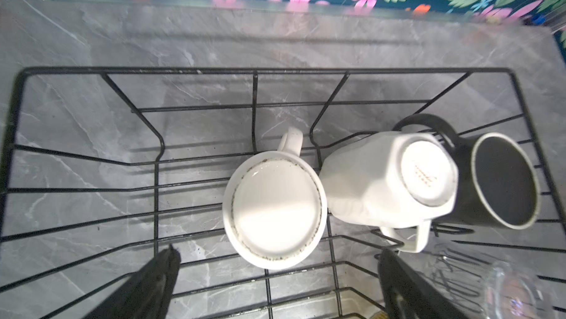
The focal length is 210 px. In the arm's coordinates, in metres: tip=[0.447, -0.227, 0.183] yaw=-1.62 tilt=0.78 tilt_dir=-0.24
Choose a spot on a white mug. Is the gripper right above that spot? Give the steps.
White mug: pixel (274, 205)
Where the gripper would land: (261, 244)
Error right in the picture ≈ 0.010 m
Error up in the picture ≈ 0.026 m
Picture right, in the arm's axes = (cos(yaw), sin(yaw)) = (cos(-1.62), sin(-1.62)) = (-0.049, -0.999)
Picture up, in the arm's axes = (-sin(yaw), cos(yaw)) = (0.999, -0.049)
Move = error right × picture right + error up × picture up = 0.010 × (-0.049, -0.999) + 0.026 × (0.999, -0.049) = (0.025, -0.011) m
Target = tip + move = (0.447, -0.227) + (0.025, -0.011) = (0.472, -0.238) m
Length of the move = √(0.025² + (-0.011)²) = 0.027 m
Lined up (within 0.02 m)? 0.027 ≥ 0.02, so no
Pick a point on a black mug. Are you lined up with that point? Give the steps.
Black mug: pixel (498, 200)
Where the gripper would land: (261, 244)
Error right in the picture ≈ 0.201 m
Error up in the picture ≈ 0.028 m
Picture right, in the arm's axes = (cos(yaw), sin(yaw)) = (cos(-1.62), sin(-1.62)) = (-0.049, -0.999)
Picture up, in the arm's axes = (-sin(yaw), cos(yaw)) = (0.999, -0.049)
Move = error right × picture right + error up × picture up = 0.201 × (-0.049, -0.999) + 0.028 × (0.999, -0.049) = (0.018, -0.202) m
Target = tip + move = (0.447, -0.227) + (0.018, -0.202) = (0.465, -0.429) m
Length of the move = √(0.018² + (-0.202)²) = 0.203 m
Lined up (within 0.02 m)? 0.203 ≥ 0.02, so no
